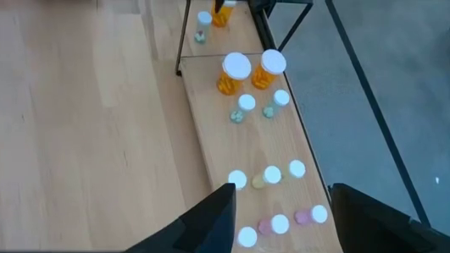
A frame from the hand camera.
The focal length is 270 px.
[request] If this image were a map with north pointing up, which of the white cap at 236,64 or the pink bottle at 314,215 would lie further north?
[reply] the white cap
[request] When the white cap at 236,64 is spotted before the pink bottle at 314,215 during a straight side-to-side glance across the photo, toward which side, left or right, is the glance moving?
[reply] right
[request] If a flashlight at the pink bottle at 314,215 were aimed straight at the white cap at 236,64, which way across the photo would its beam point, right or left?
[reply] left
